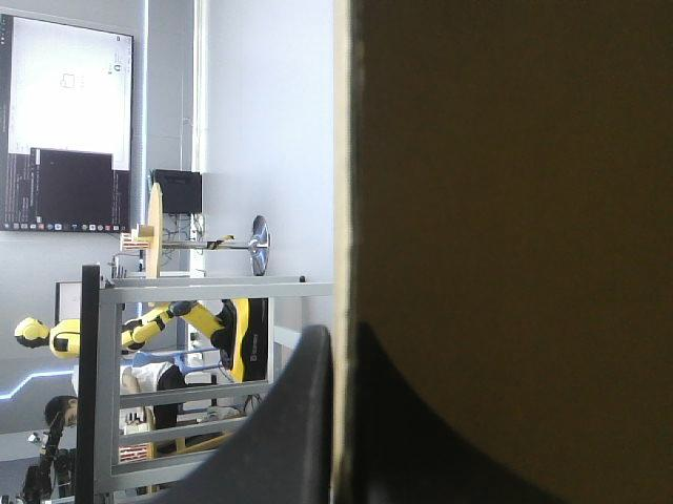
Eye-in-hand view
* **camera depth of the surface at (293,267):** 3.28m.
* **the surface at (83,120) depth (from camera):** 5.97m.
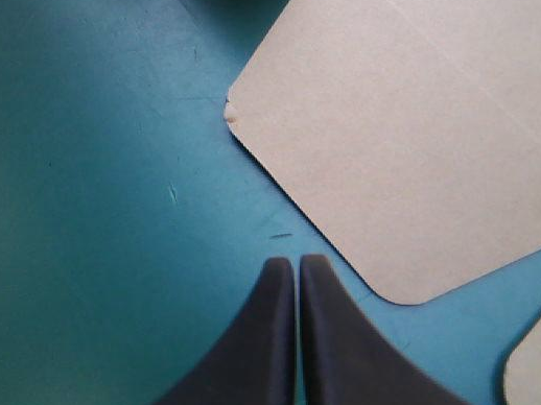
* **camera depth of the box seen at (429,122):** 0.23m.
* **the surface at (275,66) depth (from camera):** 0.24m.
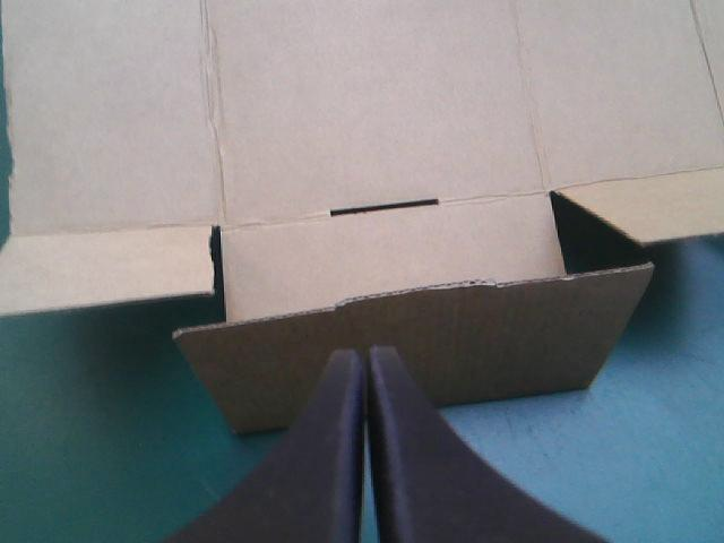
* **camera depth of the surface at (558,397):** 0.28m.
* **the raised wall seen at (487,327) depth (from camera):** 0.25m.
